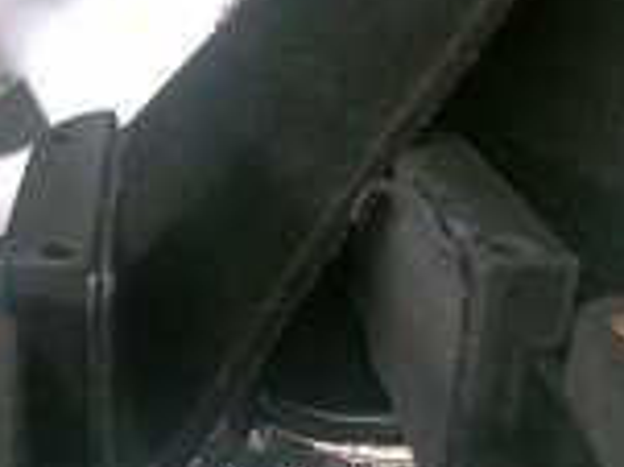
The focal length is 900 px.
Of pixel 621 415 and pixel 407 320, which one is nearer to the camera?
pixel 621 415

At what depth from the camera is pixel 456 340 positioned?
78 millimetres

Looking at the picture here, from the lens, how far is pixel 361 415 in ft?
0.336

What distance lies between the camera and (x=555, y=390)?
7.3cm

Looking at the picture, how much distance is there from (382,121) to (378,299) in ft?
0.058

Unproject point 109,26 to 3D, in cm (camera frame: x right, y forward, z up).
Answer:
(-5.4, 23.2, 5.5)

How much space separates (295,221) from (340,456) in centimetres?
2.9

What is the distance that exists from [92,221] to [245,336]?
0.063 ft

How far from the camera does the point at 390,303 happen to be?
0.089 metres

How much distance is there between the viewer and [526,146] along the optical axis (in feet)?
0.352

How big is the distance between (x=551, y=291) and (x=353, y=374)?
0.035 metres

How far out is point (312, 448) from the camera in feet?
0.345

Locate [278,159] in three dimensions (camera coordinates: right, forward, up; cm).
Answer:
(-0.4, 9.9, 0.8)

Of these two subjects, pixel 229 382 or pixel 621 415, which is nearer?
pixel 621 415

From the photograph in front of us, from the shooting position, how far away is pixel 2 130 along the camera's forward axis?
0.581ft

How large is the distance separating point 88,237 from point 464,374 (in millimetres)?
33

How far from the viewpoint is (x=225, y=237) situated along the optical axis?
0.098m

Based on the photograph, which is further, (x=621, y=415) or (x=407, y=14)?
(x=407, y=14)

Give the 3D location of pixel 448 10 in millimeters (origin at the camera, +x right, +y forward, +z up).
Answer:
(14, 95, 23)

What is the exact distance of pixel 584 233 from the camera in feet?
0.326
